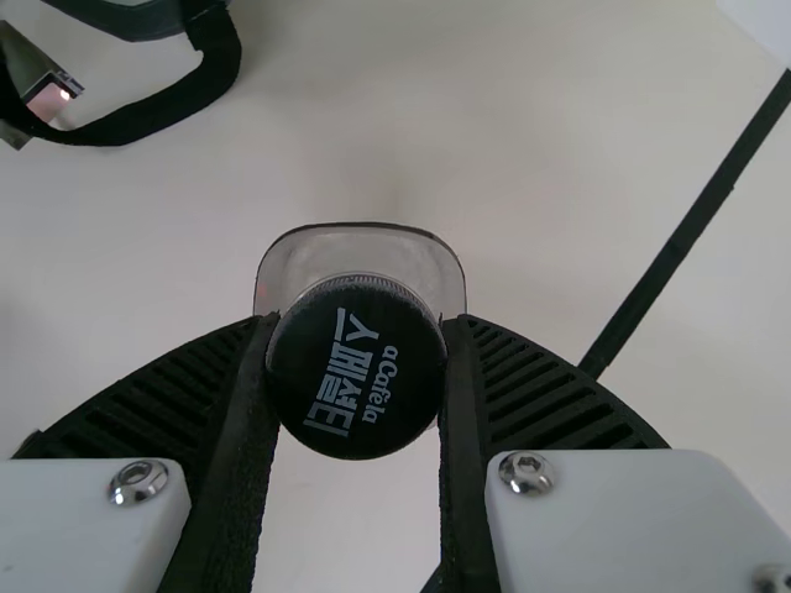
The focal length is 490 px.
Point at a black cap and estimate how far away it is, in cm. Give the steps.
Position in the image: (355, 355)
Endpoints: (355, 274), (355, 458)
Size in pixels = 458 - 274 = 184 px
True size ≈ 4.0 cm
Depth = focal length × true size / size in pixels = 490 × 4.0 / 184 = 10.7 cm
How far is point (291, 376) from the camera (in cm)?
10.1
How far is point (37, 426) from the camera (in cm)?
29.7
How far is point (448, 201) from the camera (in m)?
0.346
